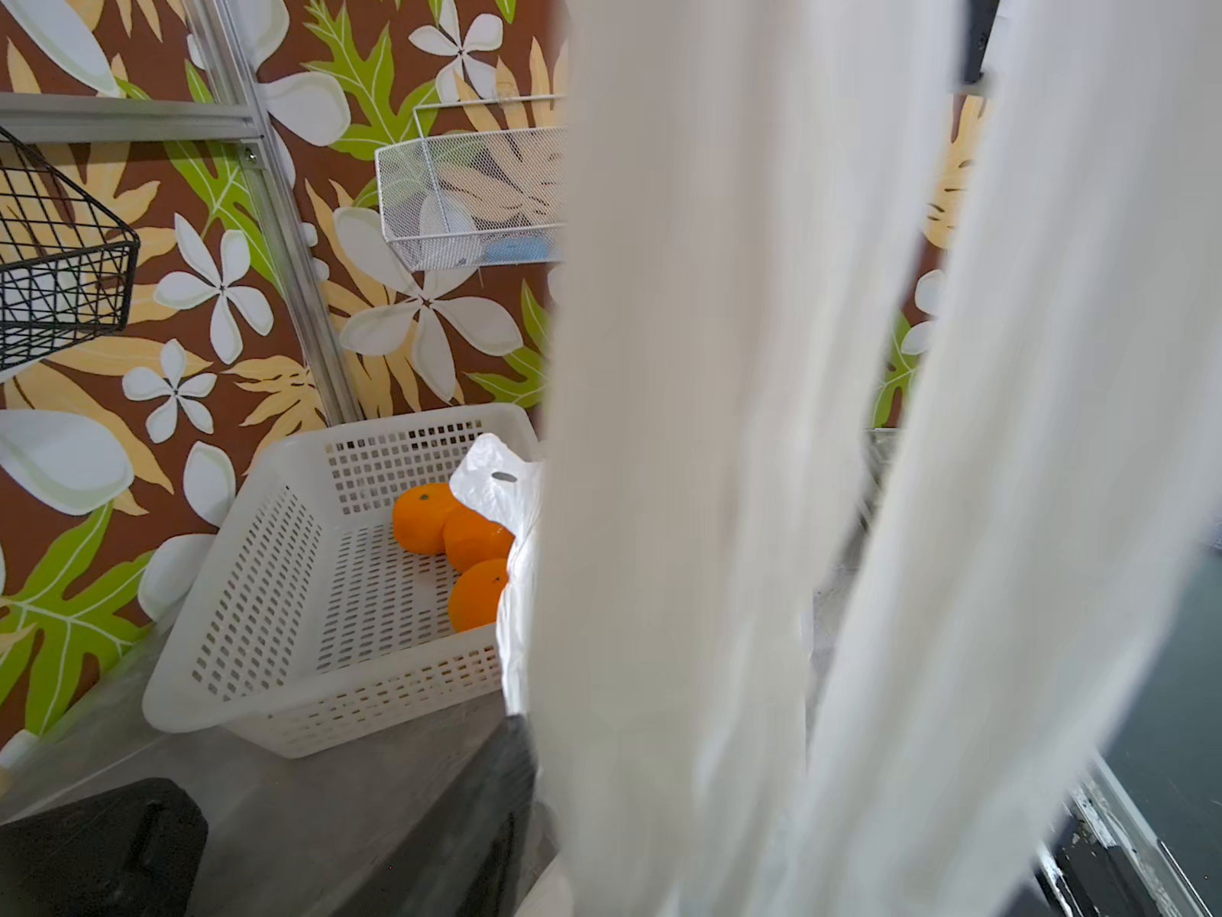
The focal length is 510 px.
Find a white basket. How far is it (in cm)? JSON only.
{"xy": [274, 636], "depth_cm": 42.3}
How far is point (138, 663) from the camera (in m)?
0.441
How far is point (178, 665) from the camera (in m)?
0.326
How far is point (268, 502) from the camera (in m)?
0.488
